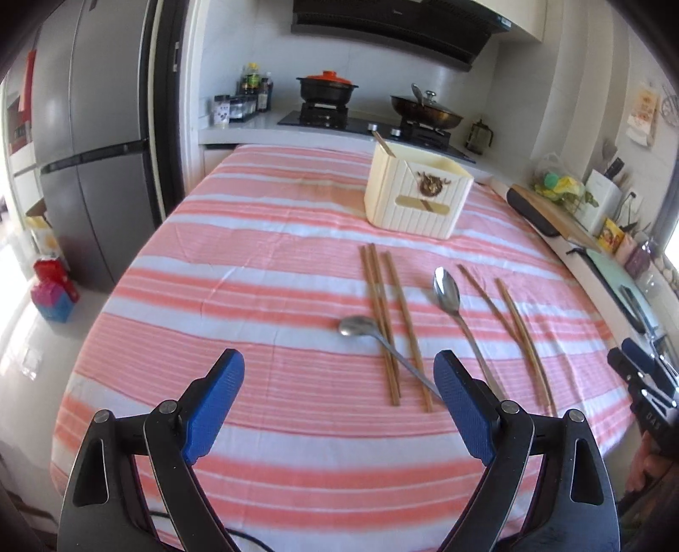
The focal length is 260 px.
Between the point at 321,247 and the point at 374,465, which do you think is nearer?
the point at 374,465

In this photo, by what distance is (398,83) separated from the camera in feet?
3.323

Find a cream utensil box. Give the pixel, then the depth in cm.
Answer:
(418, 198), 38.8 cm

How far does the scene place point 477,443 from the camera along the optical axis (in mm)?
64

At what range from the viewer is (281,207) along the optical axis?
42.6 cm

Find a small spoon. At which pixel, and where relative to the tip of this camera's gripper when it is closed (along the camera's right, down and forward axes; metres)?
(361,328), offset (0.025, 0.013, 0.134)

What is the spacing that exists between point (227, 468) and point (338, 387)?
11.9 cm

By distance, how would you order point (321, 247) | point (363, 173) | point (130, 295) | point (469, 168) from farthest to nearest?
point (469, 168), point (363, 173), point (321, 247), point (130, 295)

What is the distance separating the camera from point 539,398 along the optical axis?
21.9cm

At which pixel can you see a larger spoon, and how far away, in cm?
[448, 293], 31.2 cm

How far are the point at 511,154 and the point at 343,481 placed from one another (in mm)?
1321

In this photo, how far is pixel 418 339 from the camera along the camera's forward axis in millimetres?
270

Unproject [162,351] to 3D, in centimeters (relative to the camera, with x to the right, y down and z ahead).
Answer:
(-16.7, 6.8, 20.4)

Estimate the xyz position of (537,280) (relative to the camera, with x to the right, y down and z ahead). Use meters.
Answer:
(0.394, -0.001, 0.405)

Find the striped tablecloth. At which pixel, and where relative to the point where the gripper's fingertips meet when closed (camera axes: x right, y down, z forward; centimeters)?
(263, 272), offset (-8.9, -4.5, 17.8)

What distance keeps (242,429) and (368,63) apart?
1422 mm

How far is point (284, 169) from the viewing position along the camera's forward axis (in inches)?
22.32

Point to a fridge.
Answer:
(93, 140)

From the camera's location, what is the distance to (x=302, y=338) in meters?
0.249

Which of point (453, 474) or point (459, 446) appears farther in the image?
point (459, 446)

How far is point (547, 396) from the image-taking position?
0.221 metres

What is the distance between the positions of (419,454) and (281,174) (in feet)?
1.847
